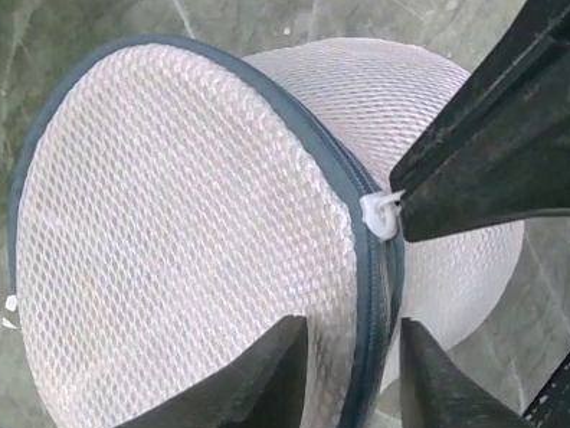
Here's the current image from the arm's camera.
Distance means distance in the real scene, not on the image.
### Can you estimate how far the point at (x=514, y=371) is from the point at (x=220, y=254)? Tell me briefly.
approx 25.2 centimetres

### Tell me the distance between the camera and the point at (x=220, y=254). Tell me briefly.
It's about 16.4 centimetres away.

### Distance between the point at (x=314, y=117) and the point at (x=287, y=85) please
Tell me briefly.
Estimated: 2.3 centimetres.

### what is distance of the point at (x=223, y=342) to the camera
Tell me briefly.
16.4 centimetres or so.

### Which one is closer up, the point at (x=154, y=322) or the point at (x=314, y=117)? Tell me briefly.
The nearer one is the point at (x=314, y=117).

